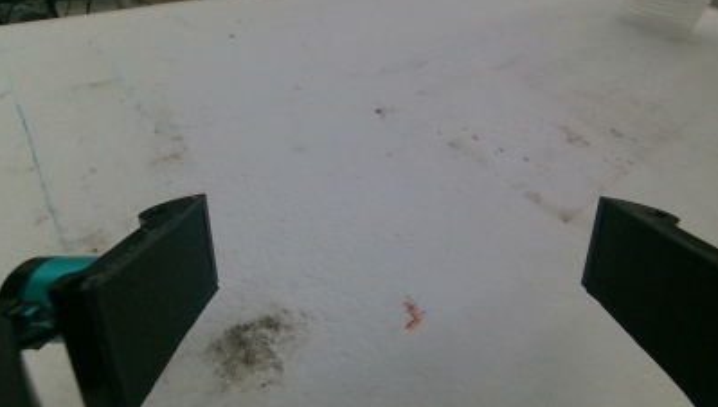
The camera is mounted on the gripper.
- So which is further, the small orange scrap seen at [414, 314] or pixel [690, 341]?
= small orange scrap seen at [414, 314]
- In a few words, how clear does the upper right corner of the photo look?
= Hazy and soft
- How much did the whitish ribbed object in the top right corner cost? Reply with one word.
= Unknown
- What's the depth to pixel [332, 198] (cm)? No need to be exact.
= 18
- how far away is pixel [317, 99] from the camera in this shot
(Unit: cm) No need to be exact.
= 25
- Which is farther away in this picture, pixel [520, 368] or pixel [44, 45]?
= pixel [44, 45]
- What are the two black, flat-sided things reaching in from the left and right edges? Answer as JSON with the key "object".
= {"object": "gripper fingers"}
